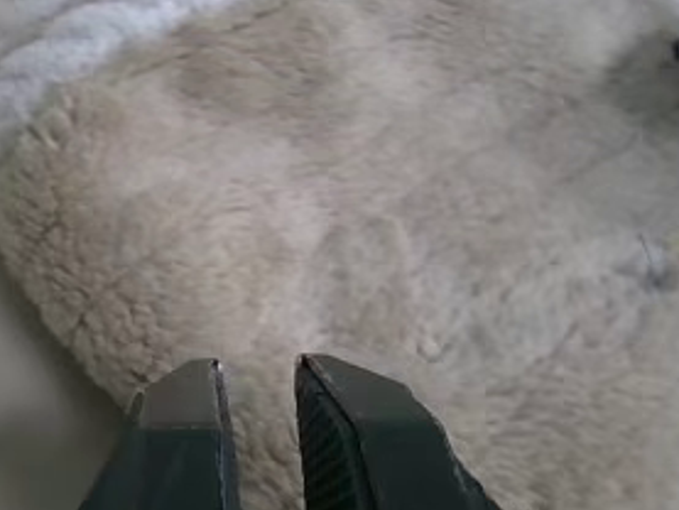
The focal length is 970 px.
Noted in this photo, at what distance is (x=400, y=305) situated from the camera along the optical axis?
0.454ft

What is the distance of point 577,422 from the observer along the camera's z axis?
132mm

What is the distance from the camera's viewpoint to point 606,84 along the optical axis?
19.0cm

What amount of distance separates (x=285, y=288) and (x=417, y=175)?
0.126 ft

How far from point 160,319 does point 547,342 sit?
0.06 m

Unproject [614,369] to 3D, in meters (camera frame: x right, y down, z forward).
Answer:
(0.037, 0.016, 0.141)

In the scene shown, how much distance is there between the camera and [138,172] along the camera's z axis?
125 millimetres

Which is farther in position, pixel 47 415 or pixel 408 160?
pixel 408 160

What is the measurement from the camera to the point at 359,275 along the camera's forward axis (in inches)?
5.45

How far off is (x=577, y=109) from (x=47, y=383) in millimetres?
111

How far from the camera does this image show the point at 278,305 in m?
0.13

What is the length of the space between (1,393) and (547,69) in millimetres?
117

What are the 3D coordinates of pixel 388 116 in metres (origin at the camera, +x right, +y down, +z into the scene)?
(0.007, -0.022, 0.160)

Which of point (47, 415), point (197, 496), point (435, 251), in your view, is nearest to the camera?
point (197, 496)

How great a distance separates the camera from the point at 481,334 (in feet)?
0.46

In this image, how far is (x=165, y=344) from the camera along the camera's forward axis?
11.6cm

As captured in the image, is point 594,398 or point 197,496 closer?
point 197,496

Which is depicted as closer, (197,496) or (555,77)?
(197,496)

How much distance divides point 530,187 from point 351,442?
99 mm

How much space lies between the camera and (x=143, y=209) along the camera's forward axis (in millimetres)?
122

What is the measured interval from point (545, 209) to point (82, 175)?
0.08 m

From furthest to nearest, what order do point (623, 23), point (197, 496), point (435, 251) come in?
1. point (623, 23)
2. point (435, 251)
3. point (197, 496)

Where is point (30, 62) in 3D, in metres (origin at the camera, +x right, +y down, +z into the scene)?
(-0.041, -0.026, 0.125)
